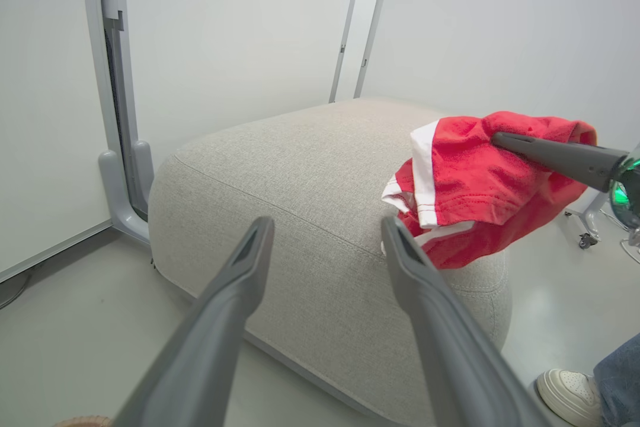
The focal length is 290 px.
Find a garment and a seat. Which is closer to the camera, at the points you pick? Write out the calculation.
Garment: pixel (474, 178), depth ≈ 20.1 cm
Seat: pixel (290, 165), depth ≈ 42.6 cm
Compare the depths: 20.1 < 42.6
Closer: garment
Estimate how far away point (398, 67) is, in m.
1.349
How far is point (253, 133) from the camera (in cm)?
51.5
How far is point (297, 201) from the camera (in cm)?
37.5
